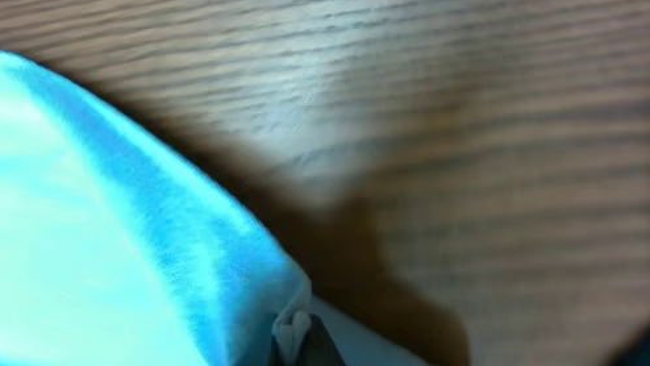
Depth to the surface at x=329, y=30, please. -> Approx. 13.5 centimetres
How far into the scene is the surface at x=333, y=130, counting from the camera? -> Approx. 14.1 centimetres
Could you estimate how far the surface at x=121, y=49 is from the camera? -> Approx. 14.2 centimetres
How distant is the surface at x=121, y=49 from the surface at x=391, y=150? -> Approx. 9.9 centimetres
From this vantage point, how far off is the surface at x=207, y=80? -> Approx. 14.1 centimetres
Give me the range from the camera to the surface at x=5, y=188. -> Approx. 15.4 centimetres
